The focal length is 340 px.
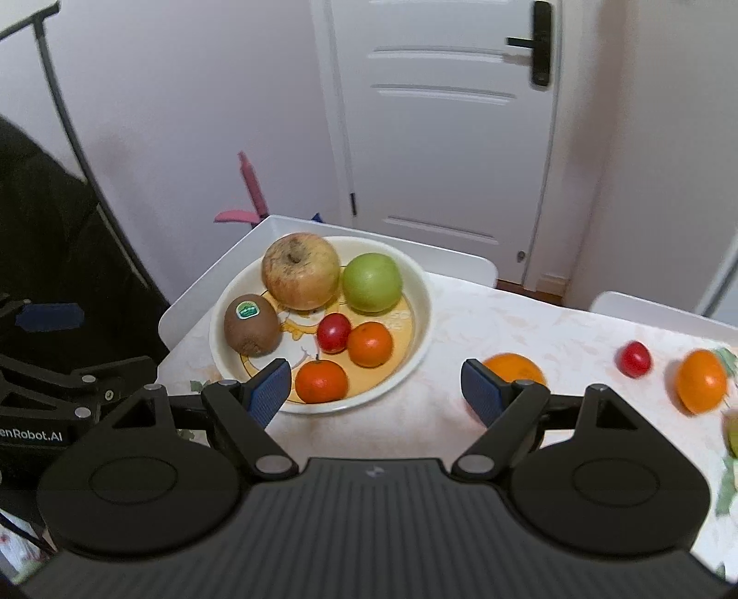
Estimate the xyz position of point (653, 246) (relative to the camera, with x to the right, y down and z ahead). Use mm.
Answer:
(508, -70, 468)

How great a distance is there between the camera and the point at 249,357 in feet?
0.935

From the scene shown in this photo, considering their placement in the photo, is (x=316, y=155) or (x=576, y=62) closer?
(x=576, y=62)

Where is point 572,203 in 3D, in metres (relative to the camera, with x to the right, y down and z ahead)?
(0.685, -0.281, 1.018)

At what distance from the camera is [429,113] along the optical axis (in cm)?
104.0

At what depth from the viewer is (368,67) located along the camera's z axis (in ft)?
3.293

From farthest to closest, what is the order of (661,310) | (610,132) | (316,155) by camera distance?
(316,155), (610,132), (661,310)

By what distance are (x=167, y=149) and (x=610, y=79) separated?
1204 millimetres

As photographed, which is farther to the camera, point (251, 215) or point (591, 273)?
point (591, 273)

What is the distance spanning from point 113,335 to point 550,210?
50.40 inches

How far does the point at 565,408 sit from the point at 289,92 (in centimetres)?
115.7

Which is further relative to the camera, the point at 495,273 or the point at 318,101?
the point at 318,101

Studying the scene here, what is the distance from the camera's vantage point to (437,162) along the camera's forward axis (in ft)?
3.795

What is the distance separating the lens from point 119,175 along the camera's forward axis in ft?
1.818

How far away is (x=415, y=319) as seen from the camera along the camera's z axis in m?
0.299

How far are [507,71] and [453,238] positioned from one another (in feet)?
2.288

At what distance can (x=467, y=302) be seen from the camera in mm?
319

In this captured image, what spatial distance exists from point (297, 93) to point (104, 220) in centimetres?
77.8

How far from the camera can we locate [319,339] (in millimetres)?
272

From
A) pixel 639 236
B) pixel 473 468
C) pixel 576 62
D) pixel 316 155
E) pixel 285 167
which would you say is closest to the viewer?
pixel 473 468

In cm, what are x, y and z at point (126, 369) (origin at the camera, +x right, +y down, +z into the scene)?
(-12.0, 4.1, 13.2)

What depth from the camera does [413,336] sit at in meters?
0.289

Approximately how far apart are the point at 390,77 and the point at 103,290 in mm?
1037
